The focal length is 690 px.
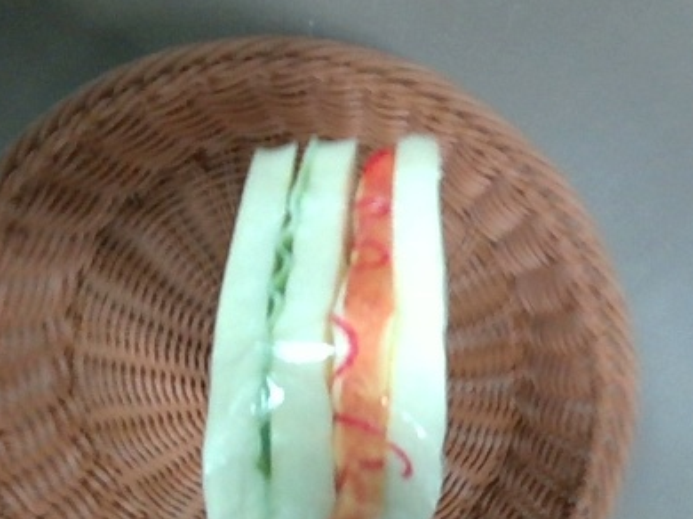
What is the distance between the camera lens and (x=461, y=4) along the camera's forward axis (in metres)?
0.300

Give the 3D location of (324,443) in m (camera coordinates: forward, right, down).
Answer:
(0.127, -0.004, 0.034)

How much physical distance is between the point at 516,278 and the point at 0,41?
0.832 ft

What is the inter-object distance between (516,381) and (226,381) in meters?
0.208

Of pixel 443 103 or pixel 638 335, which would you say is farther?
pixel 638 335

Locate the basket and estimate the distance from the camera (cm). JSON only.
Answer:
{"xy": [71, 359], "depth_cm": 33.8}

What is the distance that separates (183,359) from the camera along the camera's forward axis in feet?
1.081

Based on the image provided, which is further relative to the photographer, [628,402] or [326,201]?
[628,402]

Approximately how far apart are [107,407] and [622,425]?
235 millimetres

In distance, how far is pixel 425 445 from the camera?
127 mm

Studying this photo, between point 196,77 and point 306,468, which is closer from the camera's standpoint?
point 306,468

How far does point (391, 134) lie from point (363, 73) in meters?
0.032

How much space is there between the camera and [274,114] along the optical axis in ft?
0.946

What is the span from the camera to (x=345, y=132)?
29.2cm

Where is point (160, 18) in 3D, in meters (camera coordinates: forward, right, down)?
(0.316, -0.081, -0.106)

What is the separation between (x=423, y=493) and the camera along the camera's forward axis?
0.410 feet

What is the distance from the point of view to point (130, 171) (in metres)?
0.304

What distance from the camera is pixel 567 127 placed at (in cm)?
30.4

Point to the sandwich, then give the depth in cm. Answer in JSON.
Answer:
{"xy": [338, 413], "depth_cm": 12.8}
